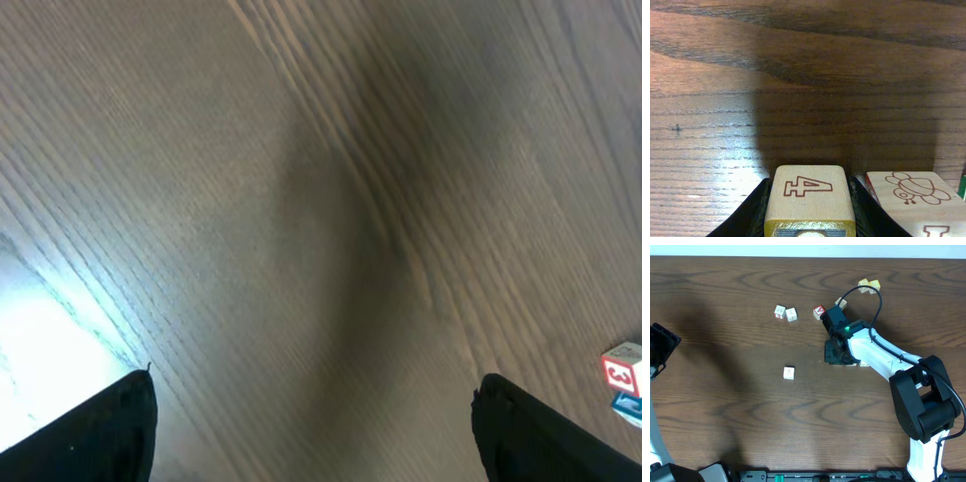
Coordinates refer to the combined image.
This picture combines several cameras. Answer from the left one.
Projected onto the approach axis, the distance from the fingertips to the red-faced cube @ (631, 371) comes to 7.8 inches.
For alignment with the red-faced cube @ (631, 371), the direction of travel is right.
